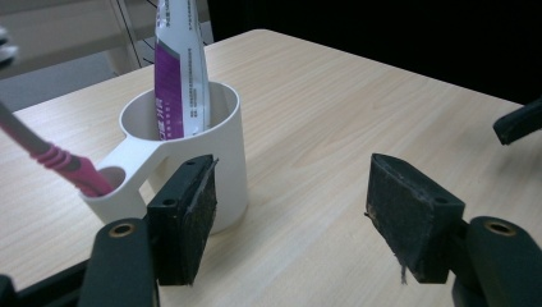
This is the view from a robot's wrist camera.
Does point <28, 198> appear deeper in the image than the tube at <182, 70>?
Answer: yes
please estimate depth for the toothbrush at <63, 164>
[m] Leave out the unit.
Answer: 0.104
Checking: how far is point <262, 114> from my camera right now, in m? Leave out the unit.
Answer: 0.347
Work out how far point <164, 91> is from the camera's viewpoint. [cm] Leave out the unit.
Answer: 17.9
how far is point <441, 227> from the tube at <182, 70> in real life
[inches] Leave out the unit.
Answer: 6.4
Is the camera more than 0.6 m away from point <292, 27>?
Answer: yes
